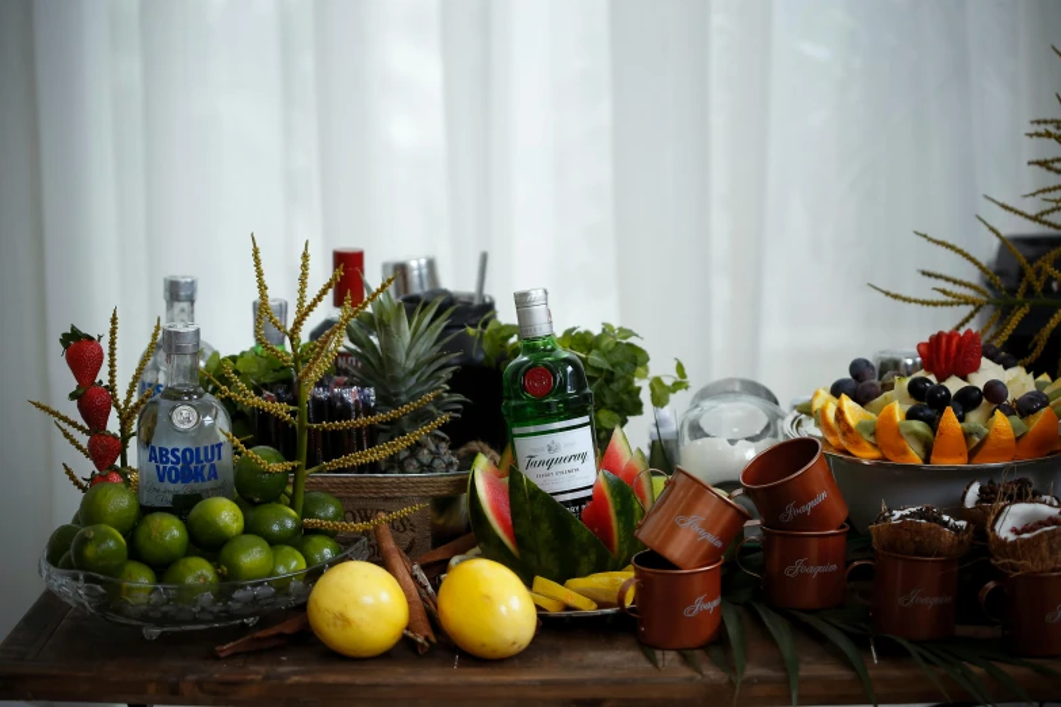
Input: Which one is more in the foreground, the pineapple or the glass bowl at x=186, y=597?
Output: the glass bowl
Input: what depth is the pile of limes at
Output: 1.42 metres
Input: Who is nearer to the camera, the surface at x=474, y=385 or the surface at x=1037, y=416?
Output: the surface at x=1037, y=416
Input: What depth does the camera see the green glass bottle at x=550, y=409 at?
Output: 1.58 metres
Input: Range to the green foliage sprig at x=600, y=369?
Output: 1.73 metres
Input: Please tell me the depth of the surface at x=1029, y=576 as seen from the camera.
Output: 1.33 metres
